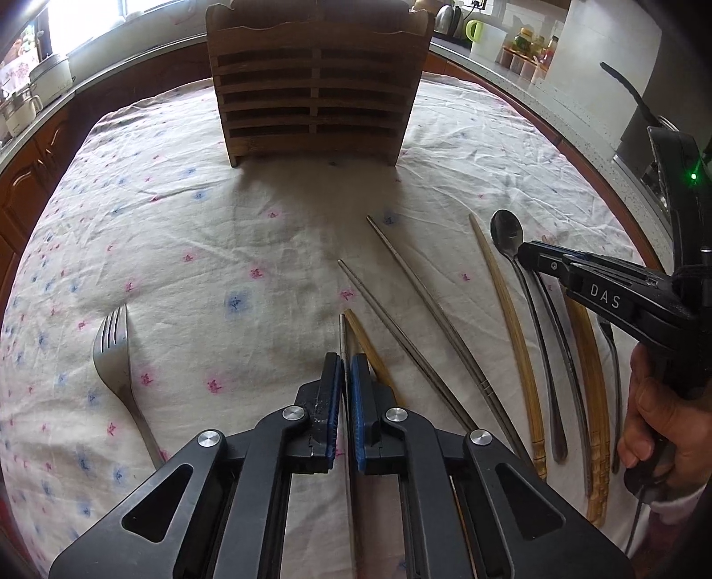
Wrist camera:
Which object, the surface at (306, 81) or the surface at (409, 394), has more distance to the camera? The surface at (306, 81).
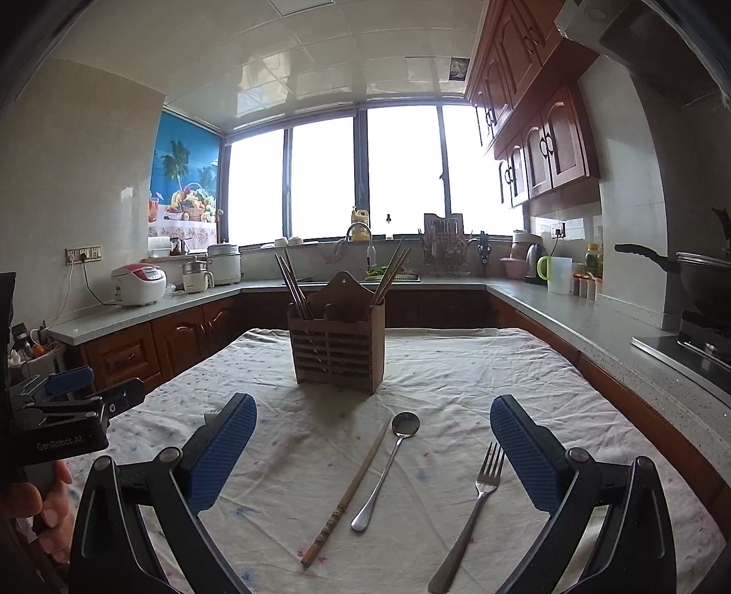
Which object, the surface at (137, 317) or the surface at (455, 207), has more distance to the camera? The surface at (455, 207).
